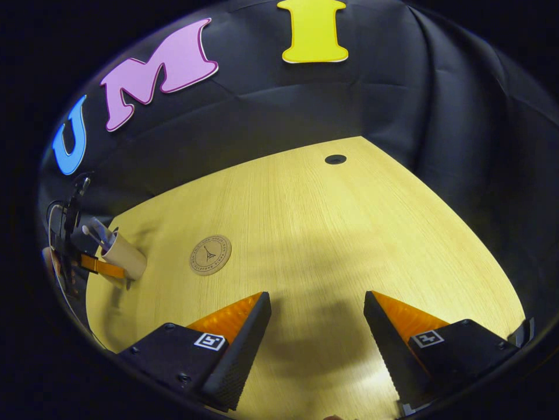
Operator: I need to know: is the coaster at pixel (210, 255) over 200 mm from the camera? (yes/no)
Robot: Yes.
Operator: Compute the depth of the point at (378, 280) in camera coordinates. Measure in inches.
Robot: The depth is 7.7 in.
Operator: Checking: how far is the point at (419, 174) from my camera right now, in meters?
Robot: It's about 0.467 m away.
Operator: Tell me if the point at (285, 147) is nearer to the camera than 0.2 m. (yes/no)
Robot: No.
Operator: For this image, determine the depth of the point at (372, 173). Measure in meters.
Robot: About 0.359 m.
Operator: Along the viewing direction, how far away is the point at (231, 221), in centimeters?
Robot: 37.0 cm or so.
